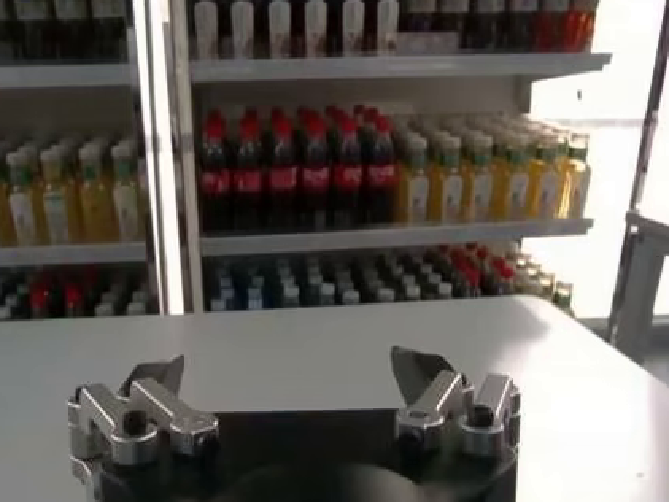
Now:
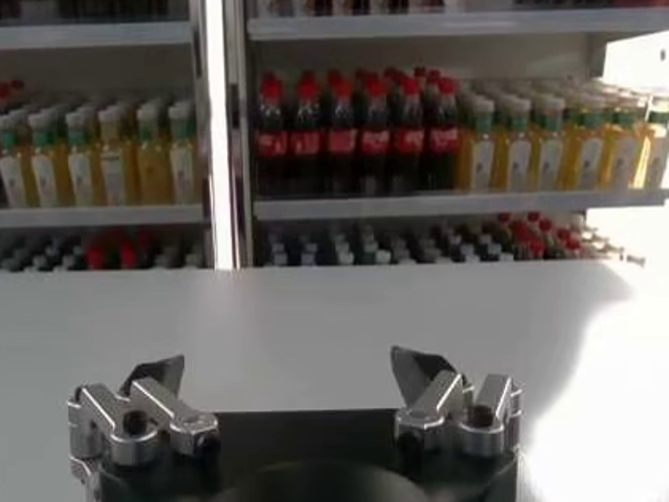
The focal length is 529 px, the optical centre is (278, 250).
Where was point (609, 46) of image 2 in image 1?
[533, 85]
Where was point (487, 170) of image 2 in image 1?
[423, 204]
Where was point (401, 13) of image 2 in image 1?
[337, 56]
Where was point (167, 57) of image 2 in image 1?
[108, 98]
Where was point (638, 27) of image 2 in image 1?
[555, 70]
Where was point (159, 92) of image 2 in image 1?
[103, 132]
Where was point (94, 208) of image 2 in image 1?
[37, 248]
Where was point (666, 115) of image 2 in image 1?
[583, 151]
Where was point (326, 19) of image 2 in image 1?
[266, 62]
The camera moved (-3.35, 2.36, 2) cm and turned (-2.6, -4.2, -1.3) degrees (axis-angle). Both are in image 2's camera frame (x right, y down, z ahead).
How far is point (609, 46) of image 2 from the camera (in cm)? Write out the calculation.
In image 1: (533, 85)
Lens distortion: small
Corrected for the turn = (533, 85) rotated by (2.6, 4.2, 1.3) degrees = (591, 58)
Parallax in x = 591 - 609 = -18 px
Pixels from centre = 591 - 278 = 313 px
Depth = (focal length · move right - pixels from centre · move ahead) / parallax = (529 · (-3.35) - 313 · 2) / (-18) = (-1772.15 - 626) / (-18) = -2398.15 / (-18) = 133.2 cm
